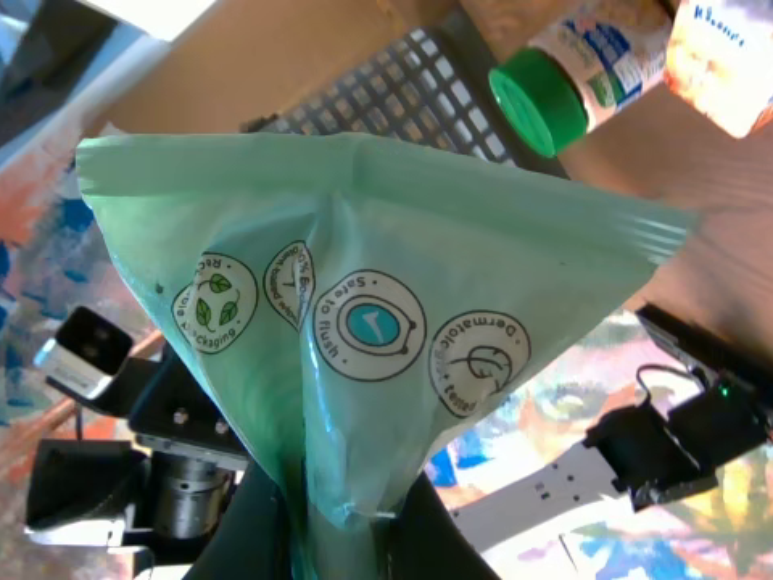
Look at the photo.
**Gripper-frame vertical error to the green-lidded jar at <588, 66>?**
Up: 6.3 centimetres

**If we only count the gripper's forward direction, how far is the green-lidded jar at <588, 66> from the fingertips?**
About 24.1 centimetres

